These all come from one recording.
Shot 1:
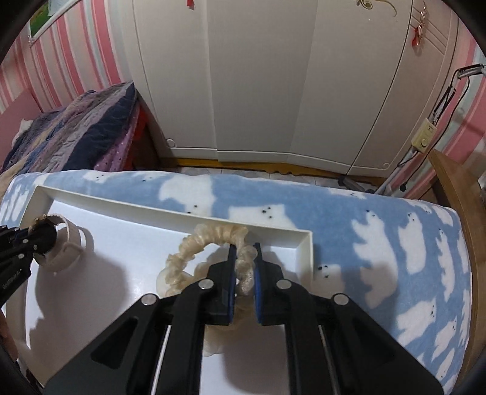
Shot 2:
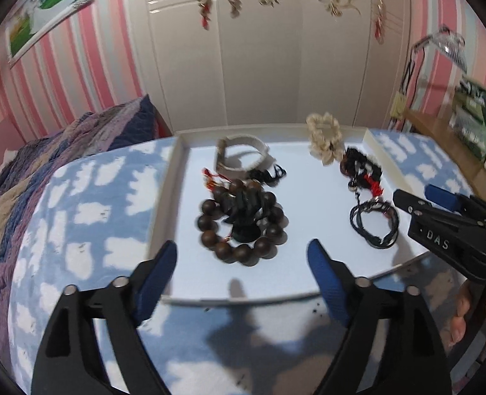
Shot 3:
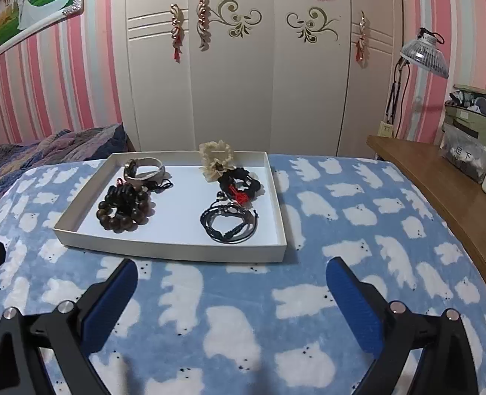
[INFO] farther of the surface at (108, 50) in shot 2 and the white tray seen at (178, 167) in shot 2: the surface at (108, 50) in shot 2
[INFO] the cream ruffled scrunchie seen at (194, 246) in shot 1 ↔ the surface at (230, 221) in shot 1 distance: 29 mm
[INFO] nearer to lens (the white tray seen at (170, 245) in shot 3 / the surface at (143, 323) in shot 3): the surface at (143, 323) in shot 3
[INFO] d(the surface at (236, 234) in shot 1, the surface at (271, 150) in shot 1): 939 mm
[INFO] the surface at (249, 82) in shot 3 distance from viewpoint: 1023 mm
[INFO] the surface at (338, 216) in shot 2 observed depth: 220 mm
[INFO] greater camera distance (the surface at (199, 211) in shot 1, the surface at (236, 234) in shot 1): the surface at (199, 211) in shot 1
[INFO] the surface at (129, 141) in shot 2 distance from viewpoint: 720 mm
